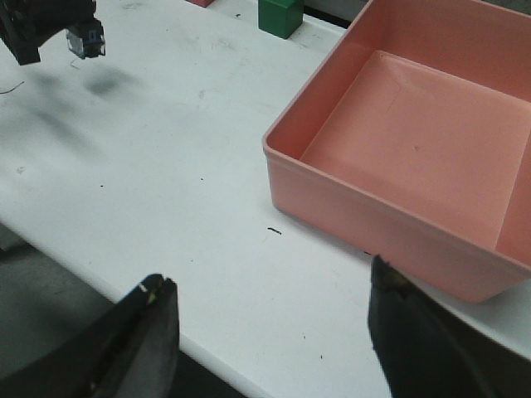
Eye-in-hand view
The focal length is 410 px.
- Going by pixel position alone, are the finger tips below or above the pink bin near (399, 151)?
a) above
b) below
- b) below
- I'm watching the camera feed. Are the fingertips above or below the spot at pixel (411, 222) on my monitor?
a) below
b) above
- a) below
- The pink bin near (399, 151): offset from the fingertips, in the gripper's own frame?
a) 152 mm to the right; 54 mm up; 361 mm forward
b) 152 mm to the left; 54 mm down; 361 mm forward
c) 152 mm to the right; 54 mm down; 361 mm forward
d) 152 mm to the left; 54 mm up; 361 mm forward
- c) 152 mm to the right; 54 mm down; 361 mm forward
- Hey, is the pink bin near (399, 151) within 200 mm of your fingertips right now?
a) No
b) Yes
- a) No
